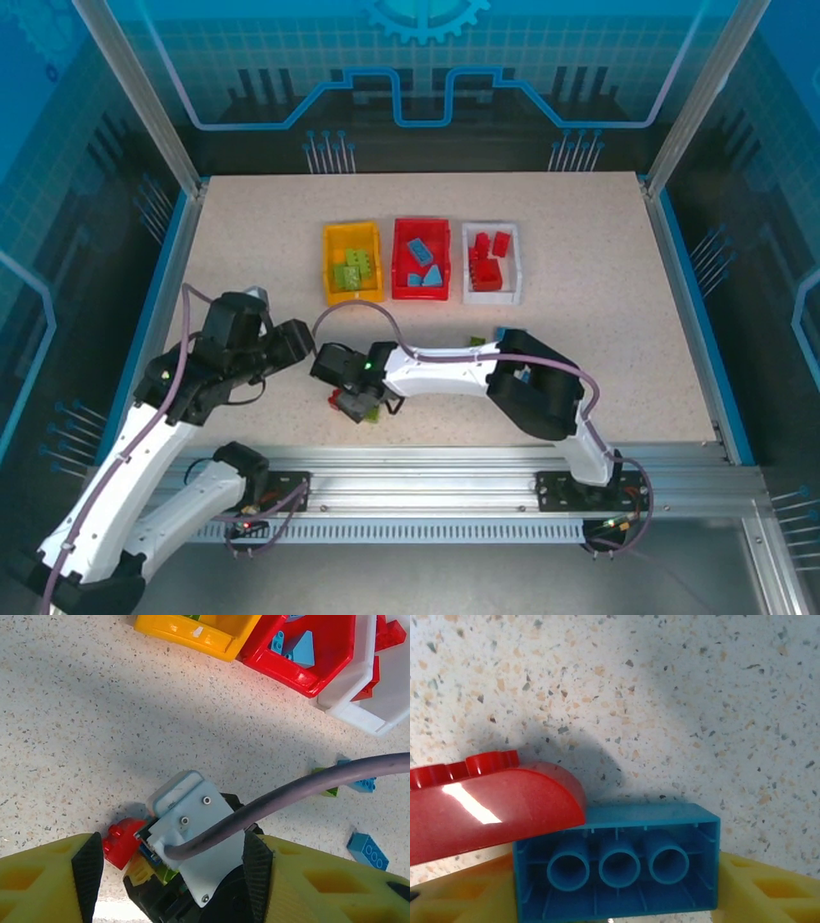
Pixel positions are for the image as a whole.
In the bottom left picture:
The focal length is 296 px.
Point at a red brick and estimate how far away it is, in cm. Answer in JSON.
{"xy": [123, 842], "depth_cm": 25.9}
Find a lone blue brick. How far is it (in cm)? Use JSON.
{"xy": [367, 850], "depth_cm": 42.4}
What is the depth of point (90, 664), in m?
0.294
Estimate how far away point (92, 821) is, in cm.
27.9
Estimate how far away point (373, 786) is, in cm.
44.2
